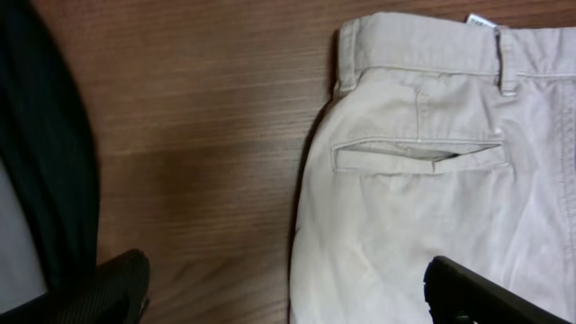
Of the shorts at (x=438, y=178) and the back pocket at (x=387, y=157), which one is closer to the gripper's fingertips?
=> back pocket
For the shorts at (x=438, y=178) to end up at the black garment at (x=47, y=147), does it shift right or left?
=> left
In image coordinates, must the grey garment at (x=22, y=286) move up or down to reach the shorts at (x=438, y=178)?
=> up
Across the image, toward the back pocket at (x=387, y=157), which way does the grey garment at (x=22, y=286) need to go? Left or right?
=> right
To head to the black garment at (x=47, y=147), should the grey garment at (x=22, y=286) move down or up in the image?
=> up
